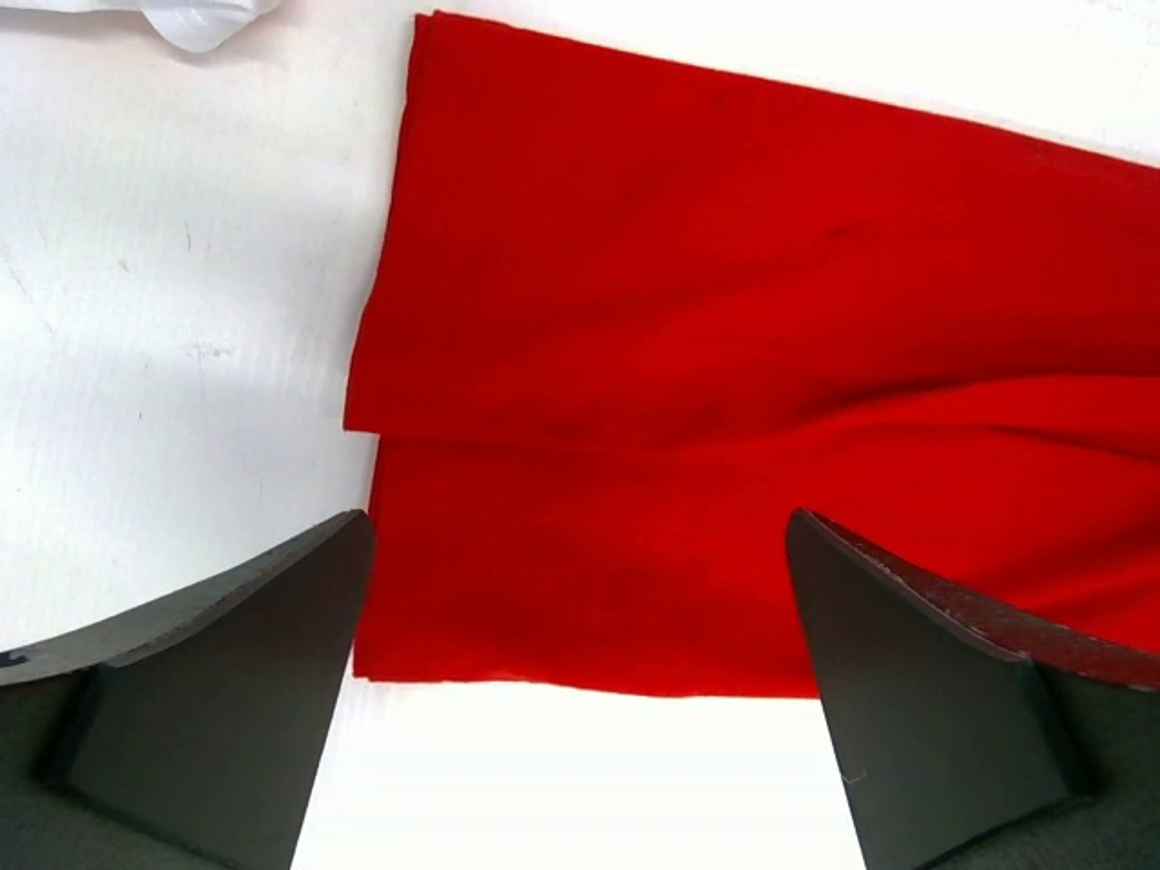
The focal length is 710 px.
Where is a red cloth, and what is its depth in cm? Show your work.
Position in the image: (686, 303)
Edge pixels: (744, 694), (779, 84)
Apparent span = √((779 - 744)² + (694 - 84)²) = 611 px
Physical span ≈ 19.9 cm
Distance from the camera = focal length · physical span / apparent span = 710 · 19.9 / 611 = 23.1 cm
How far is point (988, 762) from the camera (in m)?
0.075
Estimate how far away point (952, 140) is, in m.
0.231
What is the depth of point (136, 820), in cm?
7.4
